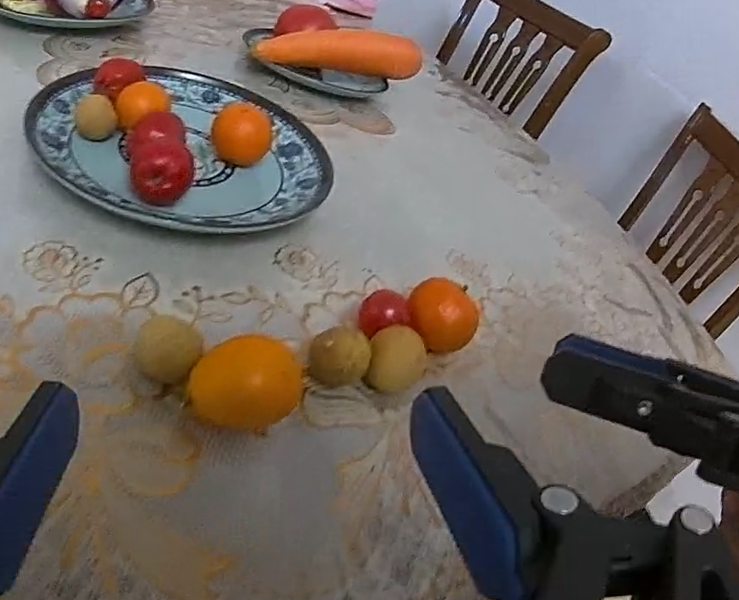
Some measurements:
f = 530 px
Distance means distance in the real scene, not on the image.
direct distance point (257, 194)–point (446, 96): 41.7cm
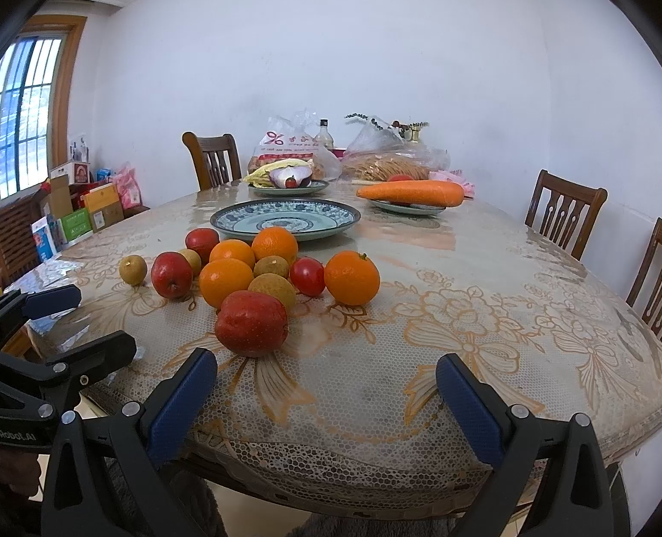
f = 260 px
direct distance point (443, 244)–point (324, 339): 21.4cm
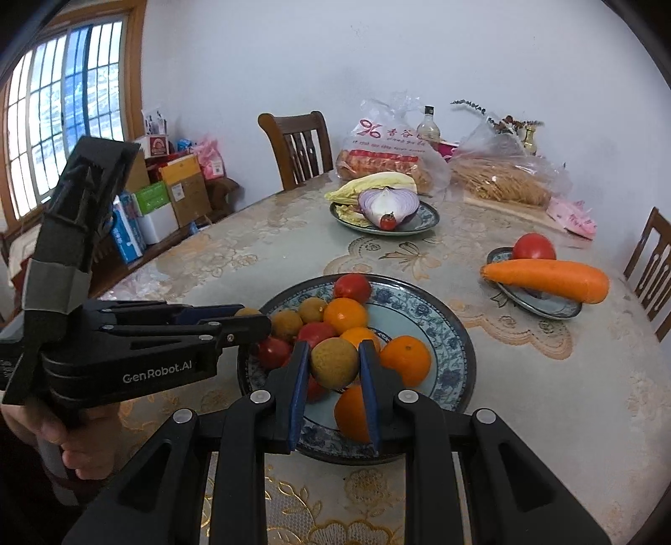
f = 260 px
direct distance point (229, 138)–point (490, 453): 182.0cm
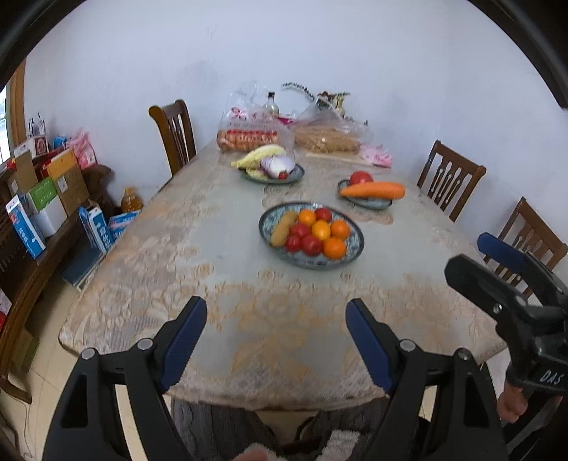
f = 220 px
direct distance point (108, 359)–point (293, 102): 137.8cm
